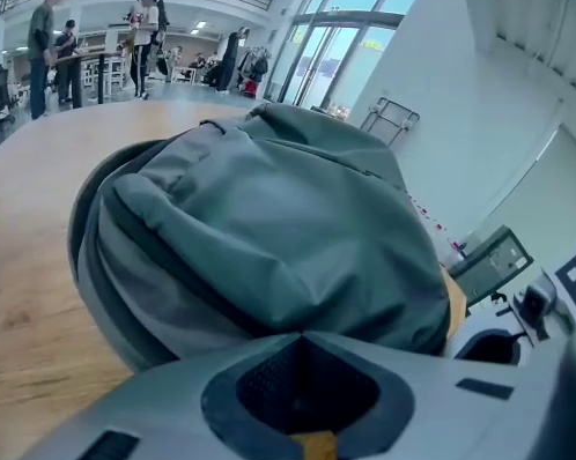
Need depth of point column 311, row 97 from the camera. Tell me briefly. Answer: Along the camera's viewing axis, point column 311, row 97 is 3417 mm out.
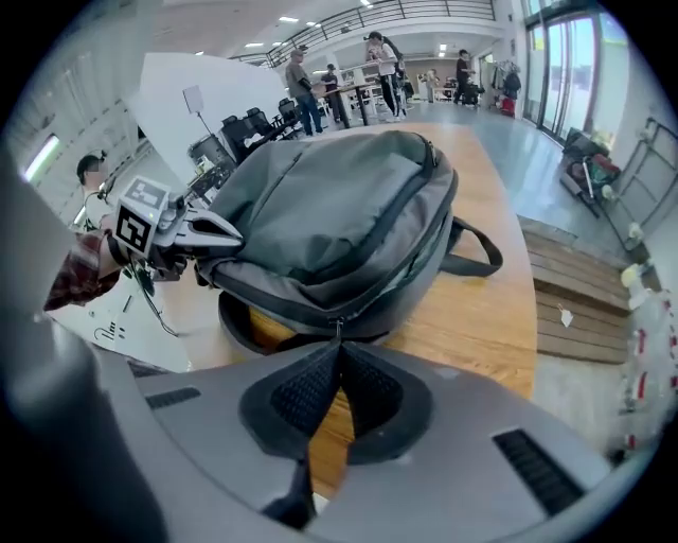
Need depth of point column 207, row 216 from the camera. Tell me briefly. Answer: Along the camera's viewing axis, point column 207, row 216 is 207 mm out.
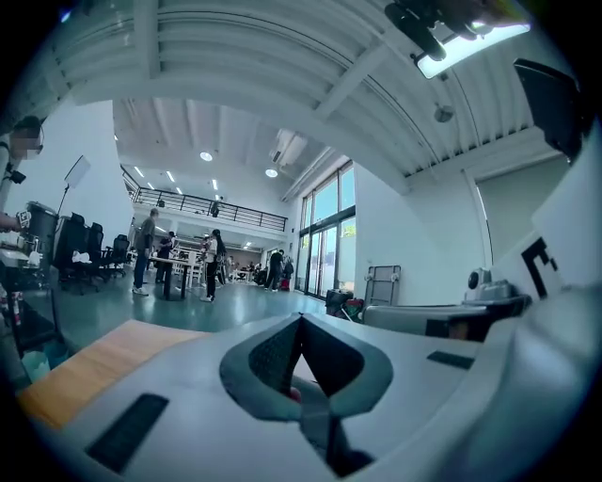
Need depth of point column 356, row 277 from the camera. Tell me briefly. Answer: Along the camera's viewing axis, point column 356, row 277 is 2882 mm out.
